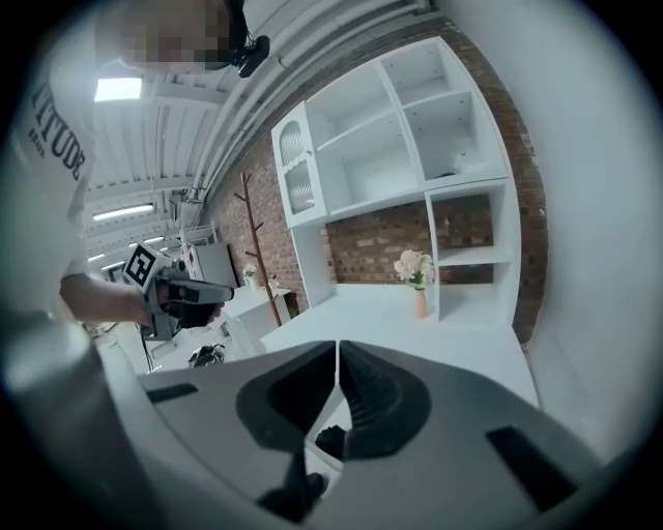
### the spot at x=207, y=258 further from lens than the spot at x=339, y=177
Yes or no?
Yes

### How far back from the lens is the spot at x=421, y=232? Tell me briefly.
76 cm or so.

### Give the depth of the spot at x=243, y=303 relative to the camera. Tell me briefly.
Maybe 133 cm.

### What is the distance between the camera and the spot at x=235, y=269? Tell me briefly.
It's about 244 cm away.

